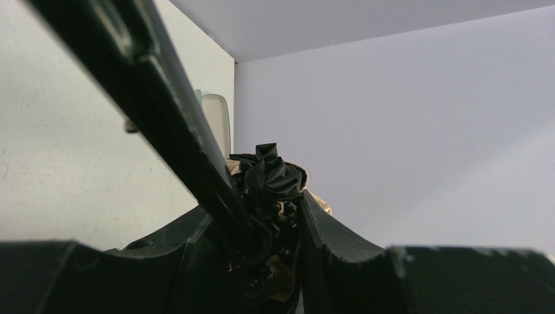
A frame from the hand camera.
point 312,91 to point 510,111 depth separation: 18.5cm.
the shaft at pixel 163,111 depth (from camera): 5.2cm.
point 342,25 depth: 75.1cm.
greater camera distance (point 135,78, point 250,241): Point 250,241.
which nearer point 322,147 or point 192,233: Point 192,233.
estimated 3D distance, the shaft at pixel 163,111 to point 135,78: 0.8cm.
